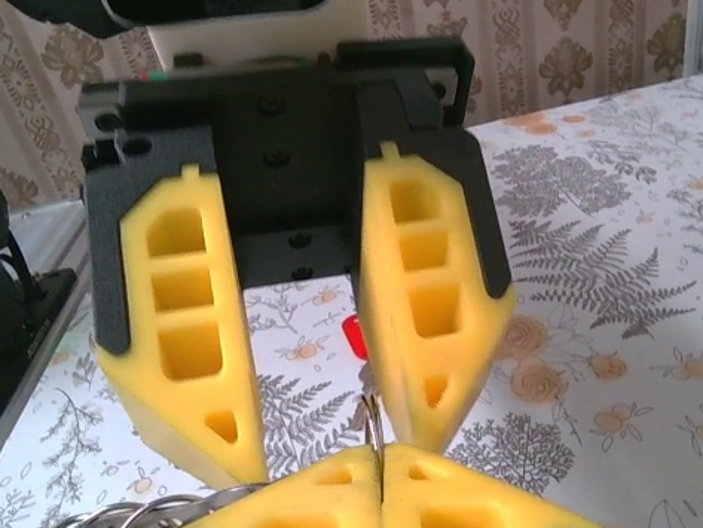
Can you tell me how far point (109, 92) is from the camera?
0.453ft

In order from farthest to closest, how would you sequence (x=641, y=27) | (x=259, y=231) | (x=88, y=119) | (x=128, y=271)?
(x=641, y=27), (x=259, y=231), (x=88, y=119), (x=128, y=271)

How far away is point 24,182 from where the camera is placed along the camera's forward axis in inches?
28.37

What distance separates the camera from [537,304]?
36.8 centimetres

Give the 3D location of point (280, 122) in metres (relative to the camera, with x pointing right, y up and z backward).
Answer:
(-0.017, 0.034, -0.138)

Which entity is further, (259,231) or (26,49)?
(26,49)

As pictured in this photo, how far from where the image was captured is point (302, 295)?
0.435 meters

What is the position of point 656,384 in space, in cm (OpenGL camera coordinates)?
(15.8, -6.2, -29.4)

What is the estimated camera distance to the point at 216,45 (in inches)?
5.72

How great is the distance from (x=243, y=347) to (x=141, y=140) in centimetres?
5.3

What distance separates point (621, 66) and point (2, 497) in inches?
30.00

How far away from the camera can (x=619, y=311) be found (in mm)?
345

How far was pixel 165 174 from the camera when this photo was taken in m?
0.120

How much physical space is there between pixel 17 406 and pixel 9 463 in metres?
0.057

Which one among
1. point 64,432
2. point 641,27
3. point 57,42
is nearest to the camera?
point 64,432

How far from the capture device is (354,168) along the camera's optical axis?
5.69 inches

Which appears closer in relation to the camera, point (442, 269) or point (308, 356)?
point (442, 269)

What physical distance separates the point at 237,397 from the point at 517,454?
0.214 metres

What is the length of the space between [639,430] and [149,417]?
9.79 inches

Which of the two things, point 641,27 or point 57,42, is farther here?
point 641,27

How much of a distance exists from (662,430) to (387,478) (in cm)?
24.5

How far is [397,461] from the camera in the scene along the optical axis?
0.083 metres

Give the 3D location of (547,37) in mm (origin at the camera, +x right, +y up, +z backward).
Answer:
(239, 275, -689)
